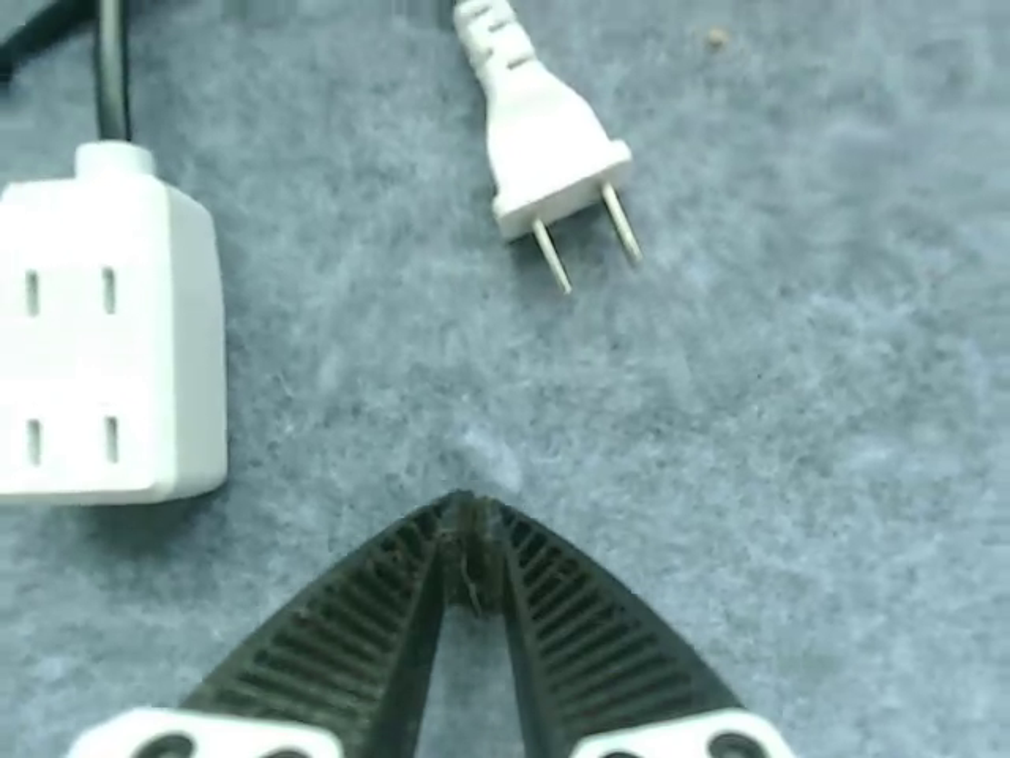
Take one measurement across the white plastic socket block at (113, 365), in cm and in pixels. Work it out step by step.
Actual size ≈ 5.6 cm
Opposite edges: (113, 142), (113, 502)
Apparent size = 502 − 142 = 360 px
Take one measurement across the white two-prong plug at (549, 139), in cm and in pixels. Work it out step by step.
Actual size ≈ 1.9 cm
Opposite edges: (488, 152), (603, 128)
Apparent size = √((603 − 488)² + (152 − 128)²) = 117 px
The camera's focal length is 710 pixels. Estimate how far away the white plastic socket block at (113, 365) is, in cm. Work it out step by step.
Distance = focal length × actual size / apparent size = 710 × 5.6 / 360 = 11.0 cm
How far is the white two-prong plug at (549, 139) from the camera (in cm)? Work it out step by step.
Distance = focal length × actual size / apparent size = 710 × 1.9 / 117 = 11.5 cm
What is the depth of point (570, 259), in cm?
12.5
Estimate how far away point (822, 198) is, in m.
0.12
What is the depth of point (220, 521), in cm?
12.5
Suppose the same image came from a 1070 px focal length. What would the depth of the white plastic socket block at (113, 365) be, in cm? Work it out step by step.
Distance = focal length × actual size / apparent size = 1070 × 5.6 / 360 = 16.6 cm
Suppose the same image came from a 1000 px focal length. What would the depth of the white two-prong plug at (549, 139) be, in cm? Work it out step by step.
Distance = focal length × actual size / apparent size = 1000 × 1.9 / 117 = 16.2 cm
